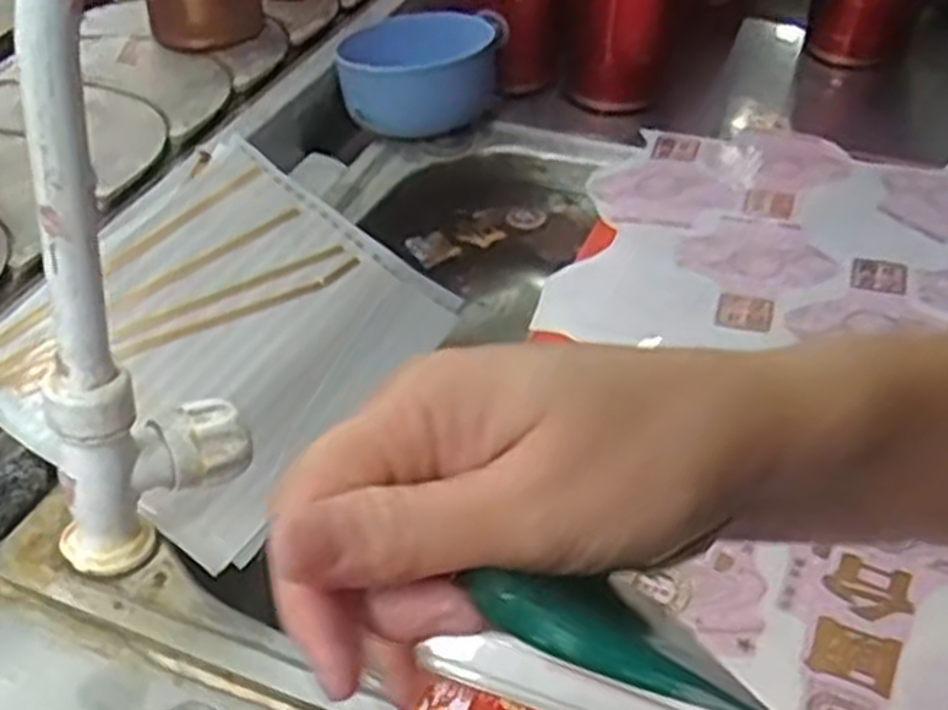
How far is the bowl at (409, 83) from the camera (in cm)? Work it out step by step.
Edge pixels: (336, 74), (498, 74)
Actual size: about 11.4 cm
Size in the image = 498 - 336 = 162 px
Focal length: about 990 px
Depth = focal length * actual size / size in the image = 990 * 11.4 / 162 = 69.7 cm
